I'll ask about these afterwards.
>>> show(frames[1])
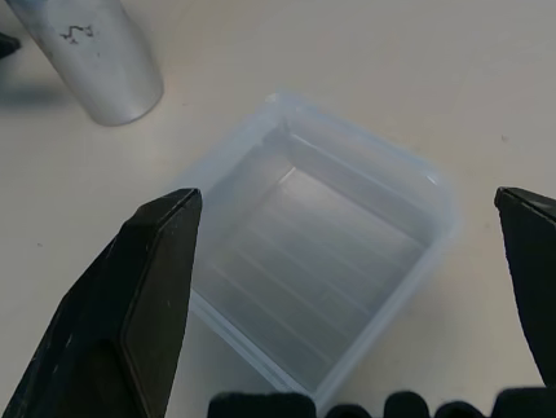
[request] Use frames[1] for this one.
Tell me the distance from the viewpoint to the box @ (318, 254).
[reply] 236 millimetres or so.
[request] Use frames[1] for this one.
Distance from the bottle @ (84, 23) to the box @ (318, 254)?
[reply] Around 173 millimetres.
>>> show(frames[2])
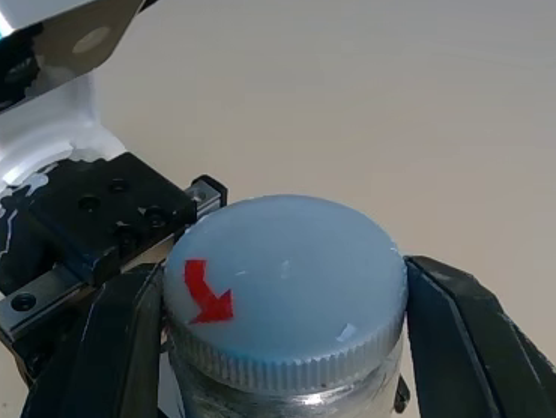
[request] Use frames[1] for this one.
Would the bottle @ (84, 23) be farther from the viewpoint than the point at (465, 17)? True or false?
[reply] false
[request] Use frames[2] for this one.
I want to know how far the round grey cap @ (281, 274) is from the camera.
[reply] 117 millimetres.
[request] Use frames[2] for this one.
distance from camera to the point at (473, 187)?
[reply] I'd estimate 457 millimetres.
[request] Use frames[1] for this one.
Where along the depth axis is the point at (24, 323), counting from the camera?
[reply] 251 millimetres from the camera.
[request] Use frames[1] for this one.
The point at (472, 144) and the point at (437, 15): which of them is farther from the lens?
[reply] The point at (437, 15) is more distant.
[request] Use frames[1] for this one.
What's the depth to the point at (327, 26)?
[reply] 338 millimetres or so.
